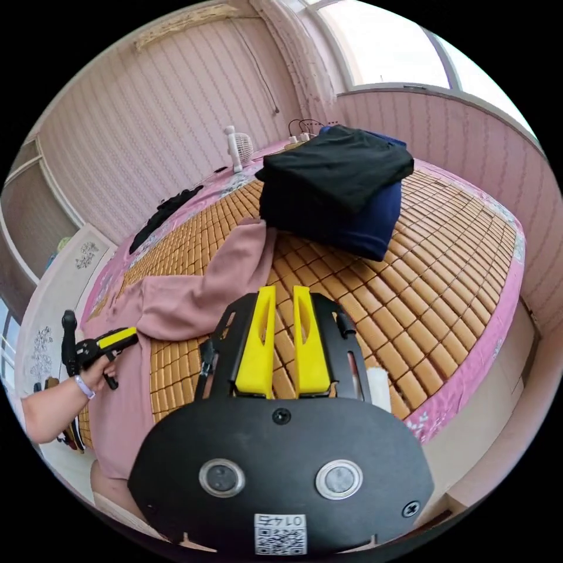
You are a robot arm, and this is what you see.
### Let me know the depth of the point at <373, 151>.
0.200 m or so.

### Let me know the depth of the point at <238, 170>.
0.844 m or so.

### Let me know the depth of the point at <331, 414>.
0.043 m or so.

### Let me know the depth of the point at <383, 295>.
0.184 m or so.

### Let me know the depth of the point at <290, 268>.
0.258 m or so.

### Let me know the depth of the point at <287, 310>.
0.214 m or so.

